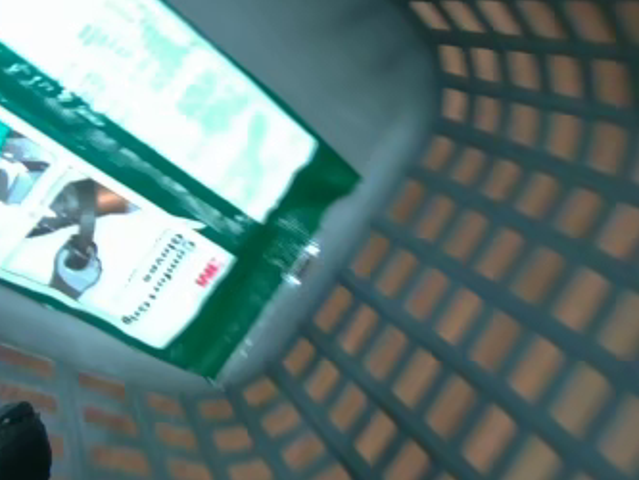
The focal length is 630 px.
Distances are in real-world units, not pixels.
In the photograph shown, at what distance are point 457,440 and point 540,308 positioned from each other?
0.065 m

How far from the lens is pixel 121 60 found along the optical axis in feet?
0.837

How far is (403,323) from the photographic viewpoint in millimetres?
297

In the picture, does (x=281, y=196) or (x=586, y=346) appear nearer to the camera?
(x=586, y=346)

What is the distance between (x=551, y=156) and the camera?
27.2 centimetres

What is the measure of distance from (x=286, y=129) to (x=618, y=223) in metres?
0.156

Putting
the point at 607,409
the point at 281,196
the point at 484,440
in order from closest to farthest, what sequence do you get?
1. the point at 607,409
2. the point at 484,440
3. the point at 281,196

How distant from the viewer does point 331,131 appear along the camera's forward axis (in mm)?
315

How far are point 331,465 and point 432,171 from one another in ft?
0.497

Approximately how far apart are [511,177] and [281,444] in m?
0.168

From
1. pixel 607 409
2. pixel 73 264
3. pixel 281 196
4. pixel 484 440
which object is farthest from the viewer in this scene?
pixel 281 196

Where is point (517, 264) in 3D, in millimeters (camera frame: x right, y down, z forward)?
(88, 11, 270)

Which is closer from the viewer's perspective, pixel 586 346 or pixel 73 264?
pixel 586 346

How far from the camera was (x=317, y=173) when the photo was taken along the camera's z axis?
319mm

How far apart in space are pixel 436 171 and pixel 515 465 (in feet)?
0.483

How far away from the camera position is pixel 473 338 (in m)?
0.271

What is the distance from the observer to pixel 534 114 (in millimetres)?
278

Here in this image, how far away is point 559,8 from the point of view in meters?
0.223

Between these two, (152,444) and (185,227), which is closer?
(152,444)

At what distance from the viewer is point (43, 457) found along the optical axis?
0.318 feet

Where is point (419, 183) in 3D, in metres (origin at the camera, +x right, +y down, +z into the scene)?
(0.053, -0.030, 0.323)

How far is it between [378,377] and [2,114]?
0.192 meters

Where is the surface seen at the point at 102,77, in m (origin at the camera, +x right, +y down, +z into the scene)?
(-0.086, -0.065, 0.254)
